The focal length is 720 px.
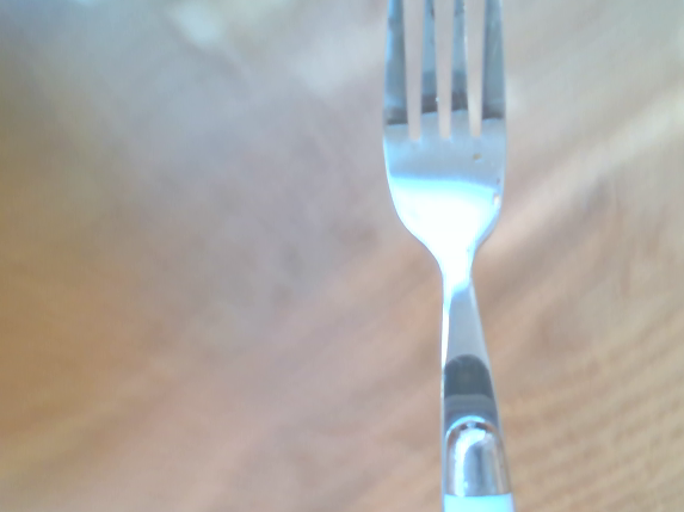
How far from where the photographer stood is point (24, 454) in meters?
0.22

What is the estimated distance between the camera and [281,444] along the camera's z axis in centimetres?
22.5

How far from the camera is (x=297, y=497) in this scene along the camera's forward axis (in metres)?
0.23

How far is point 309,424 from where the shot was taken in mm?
225

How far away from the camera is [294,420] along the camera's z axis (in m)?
0.22

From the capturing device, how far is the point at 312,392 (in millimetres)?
224

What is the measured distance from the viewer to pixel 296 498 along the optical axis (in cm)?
22.7
